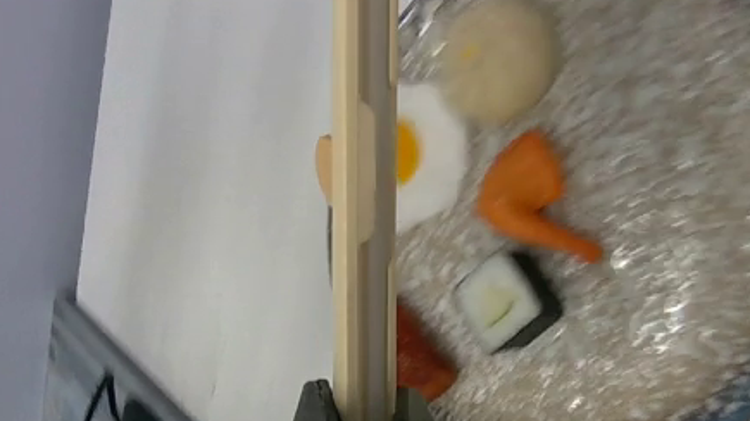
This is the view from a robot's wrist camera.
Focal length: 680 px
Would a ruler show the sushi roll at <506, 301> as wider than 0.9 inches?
yes

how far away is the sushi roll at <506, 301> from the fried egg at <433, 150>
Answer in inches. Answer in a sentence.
Measured in 3D, the distance from the fried egg at <433, 150> to the sushi roll at <506, 301> is 3.8 inches.

